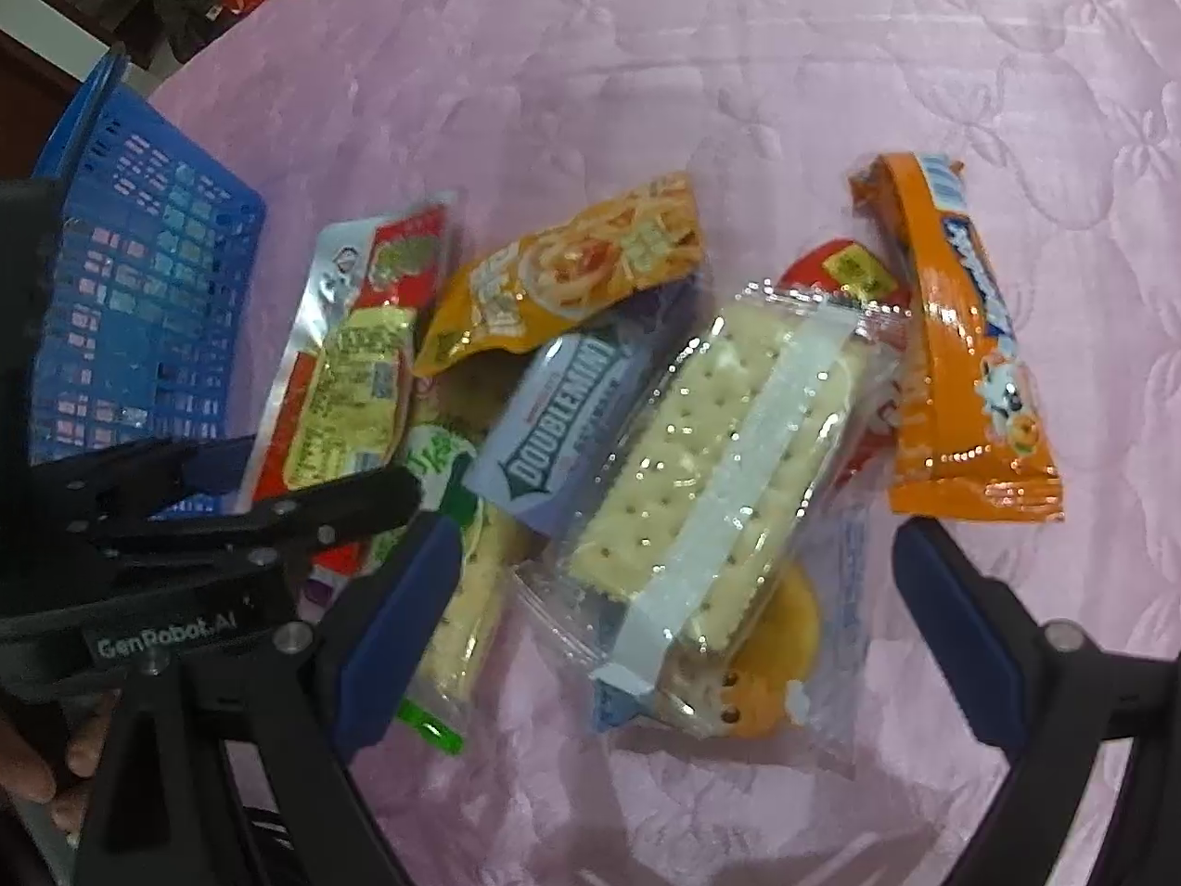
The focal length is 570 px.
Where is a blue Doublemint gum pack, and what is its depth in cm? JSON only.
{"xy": [542, 455], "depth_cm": 13.3}
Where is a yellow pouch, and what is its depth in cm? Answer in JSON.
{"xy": [542, 284], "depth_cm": 15.0}
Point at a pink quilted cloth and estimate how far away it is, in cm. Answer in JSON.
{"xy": [1155, 279], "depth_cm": 12.4}
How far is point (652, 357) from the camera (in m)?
0.14
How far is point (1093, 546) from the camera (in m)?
0.12
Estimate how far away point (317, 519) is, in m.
0.12
